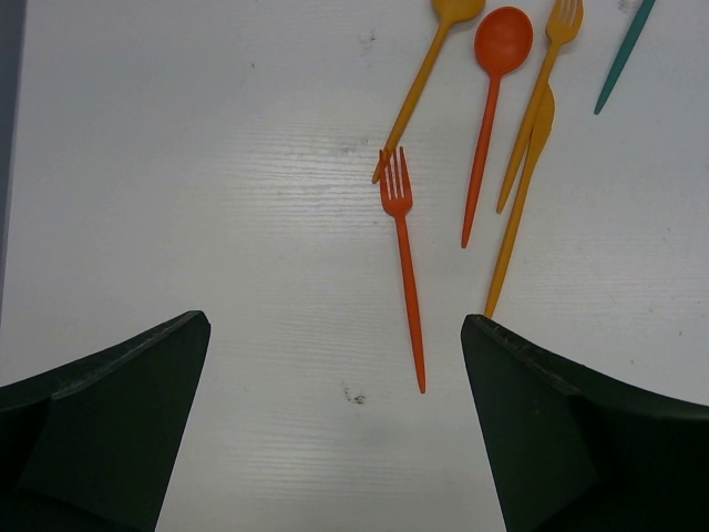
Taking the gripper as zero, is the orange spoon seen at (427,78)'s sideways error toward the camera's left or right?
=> right
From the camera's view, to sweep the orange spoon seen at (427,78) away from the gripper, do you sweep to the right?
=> yes
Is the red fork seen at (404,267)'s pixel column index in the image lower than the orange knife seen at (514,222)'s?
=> yes
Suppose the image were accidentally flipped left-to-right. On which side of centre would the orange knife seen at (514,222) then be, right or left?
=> left
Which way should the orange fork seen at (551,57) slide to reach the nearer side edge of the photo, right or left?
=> right
